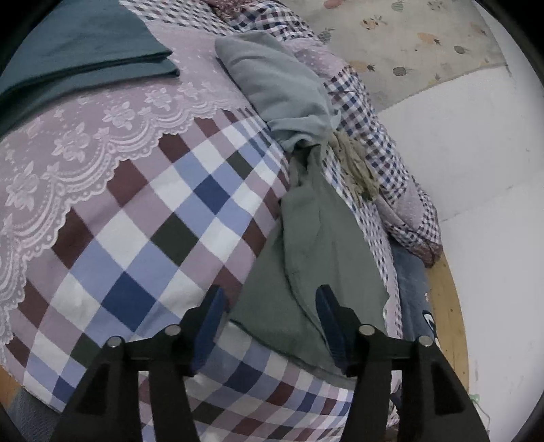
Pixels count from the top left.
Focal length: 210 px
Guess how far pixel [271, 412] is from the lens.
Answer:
132 millimeters, roughly.
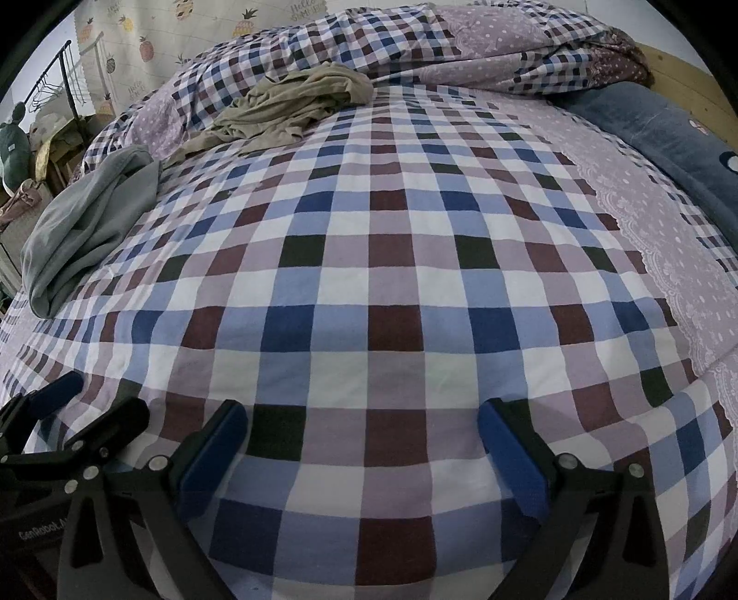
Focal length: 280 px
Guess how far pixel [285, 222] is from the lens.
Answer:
130 millimeters, roughly.
